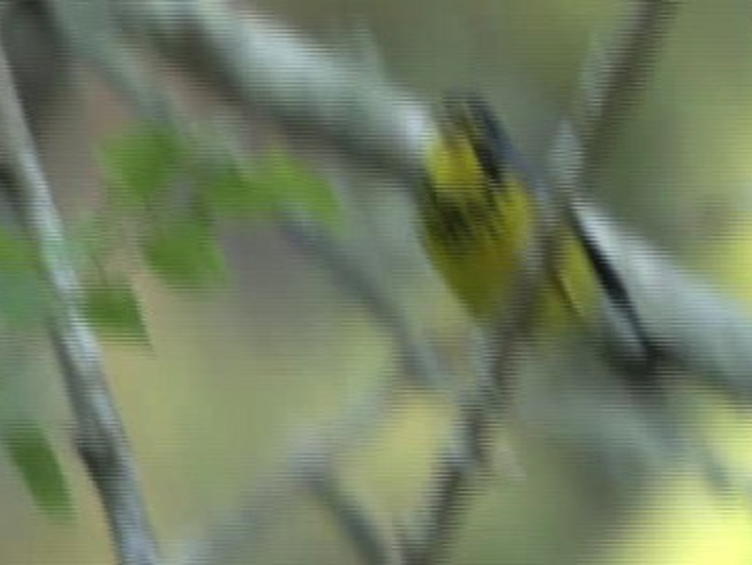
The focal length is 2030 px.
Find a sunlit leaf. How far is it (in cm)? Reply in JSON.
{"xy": [36, 466], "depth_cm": 71.1}
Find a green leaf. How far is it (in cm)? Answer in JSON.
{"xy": [274, 190], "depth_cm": 70.6}
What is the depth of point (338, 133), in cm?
106.1
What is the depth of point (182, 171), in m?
0.706
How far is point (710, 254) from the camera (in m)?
1.036
